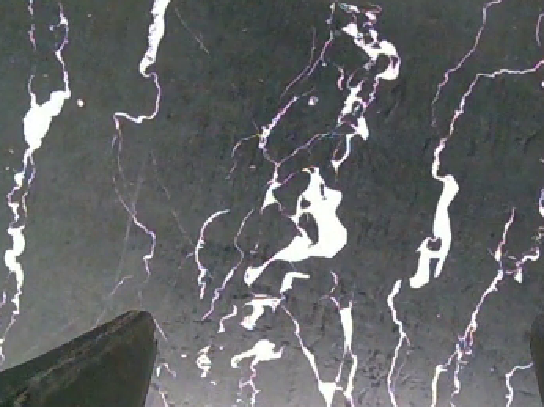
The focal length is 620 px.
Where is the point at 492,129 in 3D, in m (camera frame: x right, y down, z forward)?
(0.099, -0.033, 0.271)

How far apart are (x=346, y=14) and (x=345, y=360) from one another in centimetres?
15.3

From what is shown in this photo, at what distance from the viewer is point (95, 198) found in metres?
0.276

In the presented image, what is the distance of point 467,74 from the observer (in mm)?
272

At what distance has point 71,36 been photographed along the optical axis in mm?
277

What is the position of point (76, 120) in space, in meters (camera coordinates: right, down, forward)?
(-0.082, -0.035, 0.277)

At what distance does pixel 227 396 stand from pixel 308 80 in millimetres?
144

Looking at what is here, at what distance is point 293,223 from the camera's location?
27.3 cm

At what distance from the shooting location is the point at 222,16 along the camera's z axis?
0.903 feet

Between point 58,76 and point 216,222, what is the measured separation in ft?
0.296

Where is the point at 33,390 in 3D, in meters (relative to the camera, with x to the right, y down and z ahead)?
(-0.037, 0.029, 0.098)

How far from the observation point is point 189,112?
0.903 ft

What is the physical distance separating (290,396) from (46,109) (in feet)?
0.534

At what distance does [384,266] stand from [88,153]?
13.7 centimetres

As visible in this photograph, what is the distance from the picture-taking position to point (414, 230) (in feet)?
0.890

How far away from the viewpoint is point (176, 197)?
275mm

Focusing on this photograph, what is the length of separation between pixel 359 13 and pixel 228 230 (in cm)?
11.1

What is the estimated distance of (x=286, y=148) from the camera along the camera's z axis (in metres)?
0.273
